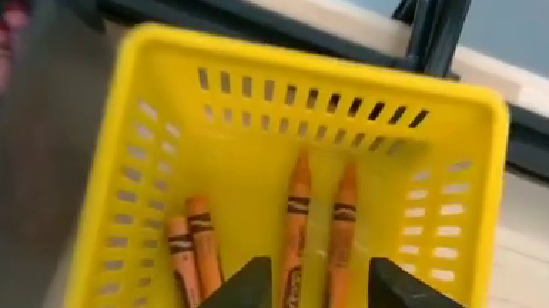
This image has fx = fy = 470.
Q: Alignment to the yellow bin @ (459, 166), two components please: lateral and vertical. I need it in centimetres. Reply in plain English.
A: 4.6 centimetres right and 1.4 centimetres up should do it.
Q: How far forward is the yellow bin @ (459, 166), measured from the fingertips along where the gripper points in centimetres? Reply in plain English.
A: Approximately 5.0 centimetres.
